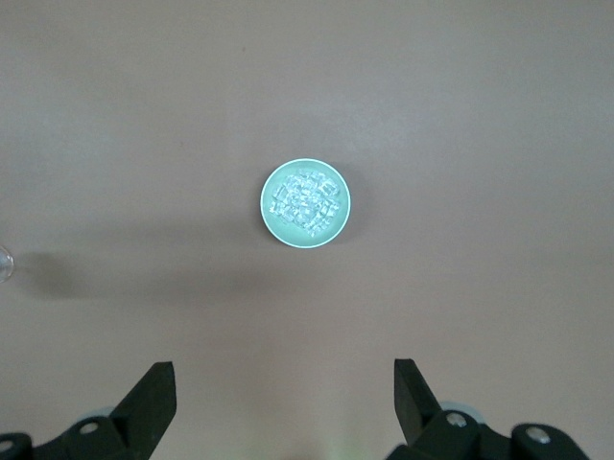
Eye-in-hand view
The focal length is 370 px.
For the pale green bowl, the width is 136 mm.
